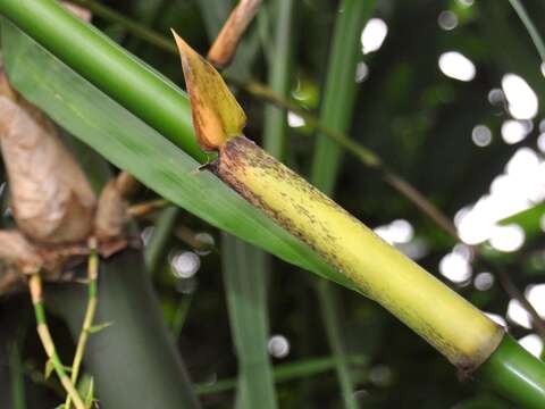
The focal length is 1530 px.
[request] The yellow culm sheath at (x=332, y=227) is how far from the camera? In millimetres, please.
[reply] 543
[request] Please tell me the depth of the spot at (x=36, y=199) as seen from the camera. In millimetres, please.
[reply] 769
[request] What's the z-distance of the spot at (x=24, y=181) from the camera? In millimetres, please.
[reply] 769
[request] distance camera the spot at (x=109, y=134)
In millimetres, please.
[reply] 702
